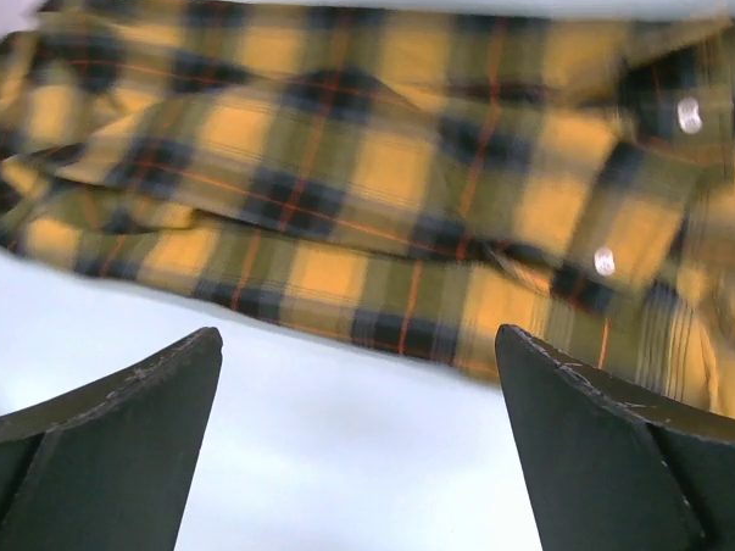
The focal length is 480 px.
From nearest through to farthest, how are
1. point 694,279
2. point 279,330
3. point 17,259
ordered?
point 694,279, point 279,330, point 17,259

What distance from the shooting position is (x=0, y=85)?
0.50m

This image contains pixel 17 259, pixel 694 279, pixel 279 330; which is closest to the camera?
pixel 694 279

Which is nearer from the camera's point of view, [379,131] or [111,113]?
[379,131]

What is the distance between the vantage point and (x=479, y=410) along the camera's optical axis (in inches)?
13.10

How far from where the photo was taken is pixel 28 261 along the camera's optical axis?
0.46 m

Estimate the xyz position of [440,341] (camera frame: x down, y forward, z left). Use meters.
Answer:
(0.047, 0.341, -0.052)

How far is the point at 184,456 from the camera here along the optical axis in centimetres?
11.8

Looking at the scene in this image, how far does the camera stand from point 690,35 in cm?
34.4

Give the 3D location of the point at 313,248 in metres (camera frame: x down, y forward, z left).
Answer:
(-0.022, 0.369, 0.042)

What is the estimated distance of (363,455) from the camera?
1.129 ft

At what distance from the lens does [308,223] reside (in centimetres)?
37.1

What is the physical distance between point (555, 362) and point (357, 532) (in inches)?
11.08

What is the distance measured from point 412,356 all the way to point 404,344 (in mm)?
11

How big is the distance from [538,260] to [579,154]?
8.2 cm

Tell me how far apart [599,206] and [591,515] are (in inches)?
11.28

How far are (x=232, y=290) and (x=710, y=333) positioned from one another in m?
0.34

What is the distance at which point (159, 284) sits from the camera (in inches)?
15.75

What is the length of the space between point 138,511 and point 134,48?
480mm

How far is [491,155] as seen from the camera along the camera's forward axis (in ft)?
1.17

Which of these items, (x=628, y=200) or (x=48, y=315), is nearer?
(x=628, y=200)

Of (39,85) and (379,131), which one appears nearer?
(379,131)

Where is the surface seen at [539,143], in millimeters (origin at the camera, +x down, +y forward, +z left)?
(-97, 348, -125)
